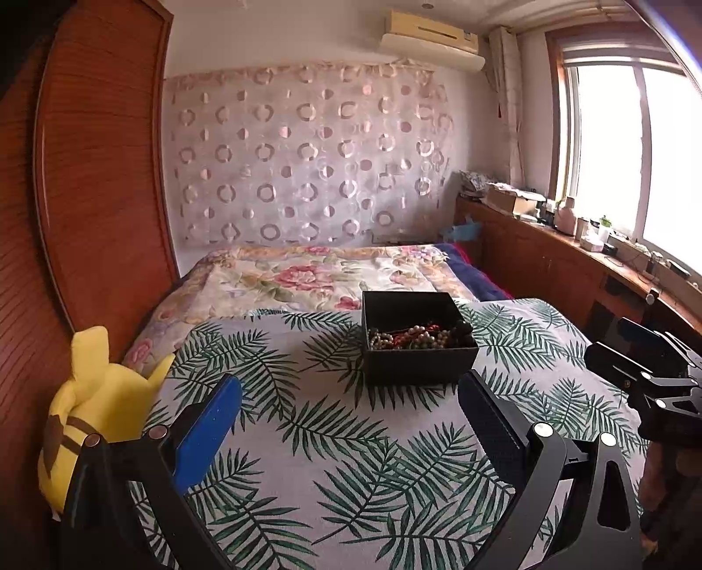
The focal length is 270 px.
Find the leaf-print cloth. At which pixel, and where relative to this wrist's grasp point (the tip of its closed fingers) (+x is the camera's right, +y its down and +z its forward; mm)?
(334,461), offset (-15, 115, 86)

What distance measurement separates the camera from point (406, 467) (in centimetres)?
20.9

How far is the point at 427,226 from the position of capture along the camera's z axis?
2.202 m

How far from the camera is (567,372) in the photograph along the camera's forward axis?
11.52 inches

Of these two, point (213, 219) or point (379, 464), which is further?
point (213, 219)

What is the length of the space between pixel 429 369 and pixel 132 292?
1048 mm

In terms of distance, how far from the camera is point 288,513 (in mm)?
167

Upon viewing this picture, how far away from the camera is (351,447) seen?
0.230 m

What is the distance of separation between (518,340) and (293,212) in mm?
1935

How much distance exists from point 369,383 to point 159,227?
120.3cm

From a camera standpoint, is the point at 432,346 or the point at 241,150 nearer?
the point at 432,346

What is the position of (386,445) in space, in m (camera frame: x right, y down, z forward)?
(0.034, 0.142, 0.232)

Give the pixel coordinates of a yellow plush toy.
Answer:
(91,416)

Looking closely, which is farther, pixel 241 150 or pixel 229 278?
pixel 241 150

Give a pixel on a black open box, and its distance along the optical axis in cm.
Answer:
(417,362), 27.9 cm

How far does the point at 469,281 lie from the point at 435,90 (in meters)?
1.682

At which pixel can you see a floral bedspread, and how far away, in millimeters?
(307, 279), 1180 millimeters

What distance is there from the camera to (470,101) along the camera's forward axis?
1.695 metres

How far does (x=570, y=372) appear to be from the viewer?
0.952 feet

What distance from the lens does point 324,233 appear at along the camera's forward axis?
213.2 cm

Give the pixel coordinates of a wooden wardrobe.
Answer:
(101,176)

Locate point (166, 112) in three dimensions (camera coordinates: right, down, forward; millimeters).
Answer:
(-1446, -1465, 1360)
